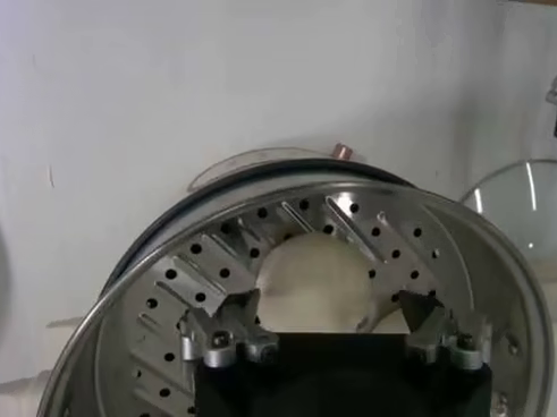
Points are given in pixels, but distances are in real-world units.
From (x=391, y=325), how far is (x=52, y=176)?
32.1 centimetres

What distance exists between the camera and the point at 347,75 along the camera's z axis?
37.0 cm

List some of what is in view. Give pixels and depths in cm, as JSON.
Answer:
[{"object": "steamer tray", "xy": [399, 244], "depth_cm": 26.3}]

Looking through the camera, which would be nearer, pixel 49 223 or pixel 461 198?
pixel 49 223

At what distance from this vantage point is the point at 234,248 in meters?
0.244

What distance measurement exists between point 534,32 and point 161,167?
1.403ft

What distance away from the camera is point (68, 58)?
1.089 ft

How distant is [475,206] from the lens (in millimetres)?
430

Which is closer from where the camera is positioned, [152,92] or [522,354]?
[522,354]

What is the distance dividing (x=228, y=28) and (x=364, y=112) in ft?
0.507

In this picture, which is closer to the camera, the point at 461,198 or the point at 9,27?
the point at 9,27

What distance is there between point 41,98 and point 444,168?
1.320 feet

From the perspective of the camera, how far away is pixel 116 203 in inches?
14.49

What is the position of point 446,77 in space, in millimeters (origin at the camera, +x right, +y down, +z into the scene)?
(182, -142, 386)

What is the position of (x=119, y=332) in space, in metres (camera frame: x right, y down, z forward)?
(-0.100, 0.079, 0.244)

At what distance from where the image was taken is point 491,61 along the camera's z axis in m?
0.389

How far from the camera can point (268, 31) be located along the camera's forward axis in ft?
1.149

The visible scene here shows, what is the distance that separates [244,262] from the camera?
9.75 inches
